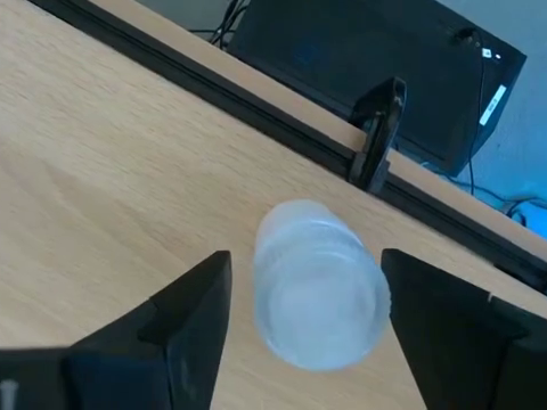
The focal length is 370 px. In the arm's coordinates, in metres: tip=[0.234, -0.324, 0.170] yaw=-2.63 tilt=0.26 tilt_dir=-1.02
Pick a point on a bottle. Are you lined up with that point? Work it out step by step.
Bottle: pixel (321, 286)
Where the gripper would land: (309, 264)
Error right in the picture ≈ 0.001 m
Error up in the picture ≈ 0.000 m
Picture right, in the arm's axes = (cos(yaw), sin(yaw)) = (cos(-2.63), sin(-2.63)) = (-0.872, -0.490)
Picture up, in the arm's axes = (-sin(yaw), cos(yaw)) = (0.490, -0.872)
Move = error right × picture right + error up × picture up = 0.001 × (-0.872, -0.490) + 0.000 × (0.490, -0.872) = (-0.001, 0.000) m
New position = tip + move = (0.234, -0.324) + (-0.001, 0.000) = (0.233, -0.324) m
Distance to move = √((-0.001)² + 0.000²) = 0.001 m
Lined up (within 0.02 m)? 0.001 < 0.02, so yes
